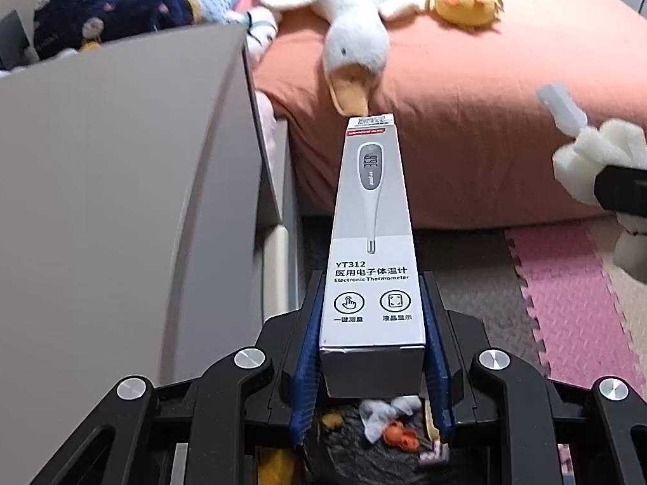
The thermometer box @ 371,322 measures 0.026 meters across.
